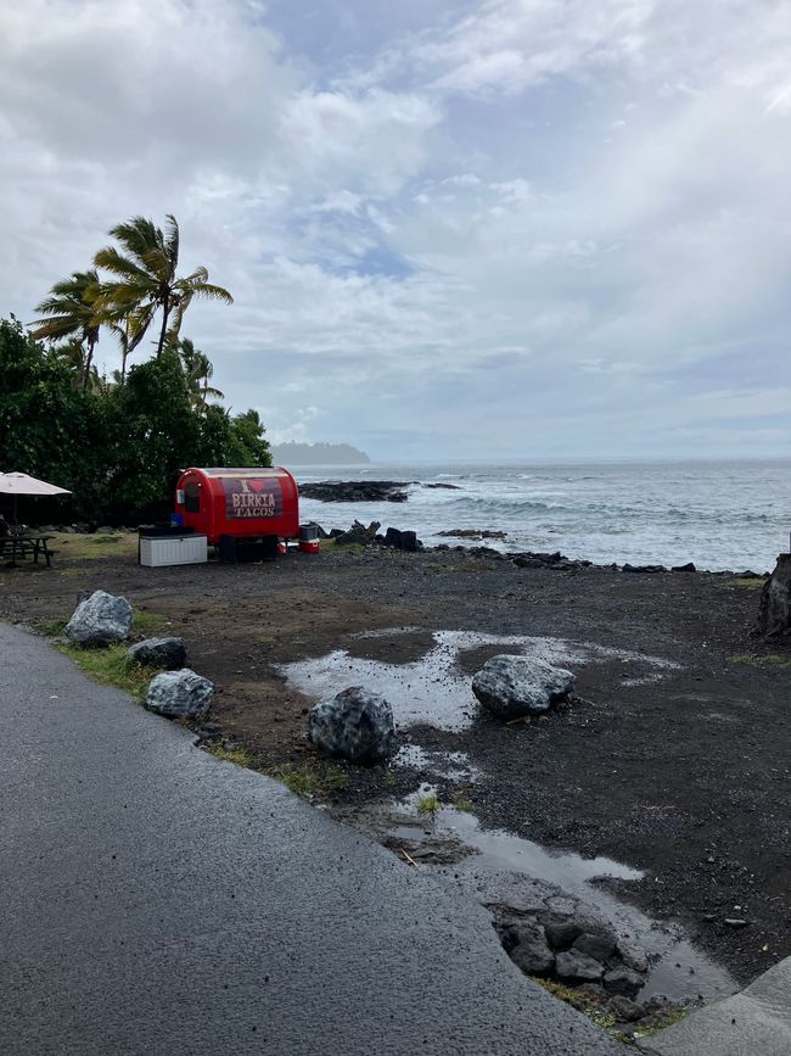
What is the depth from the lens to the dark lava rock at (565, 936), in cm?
381.1
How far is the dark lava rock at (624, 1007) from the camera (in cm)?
334.2
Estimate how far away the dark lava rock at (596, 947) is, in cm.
373.6
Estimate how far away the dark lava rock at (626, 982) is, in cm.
354.1
